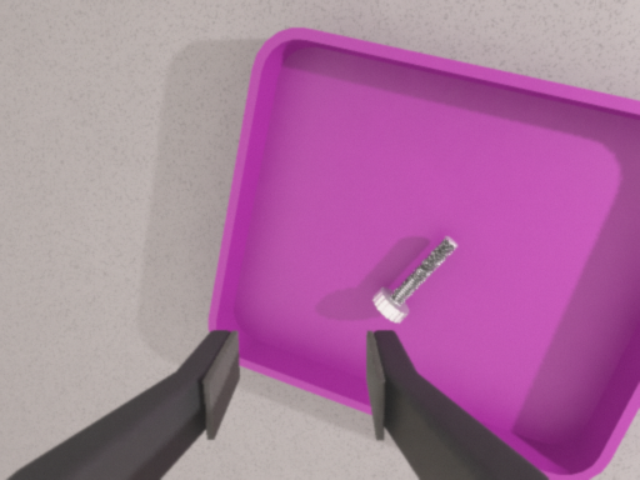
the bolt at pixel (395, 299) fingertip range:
15 centimeters
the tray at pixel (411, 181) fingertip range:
17 centimeters
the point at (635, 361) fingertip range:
22 centimeters
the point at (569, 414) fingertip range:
24 centimeters
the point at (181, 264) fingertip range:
22 centimeters
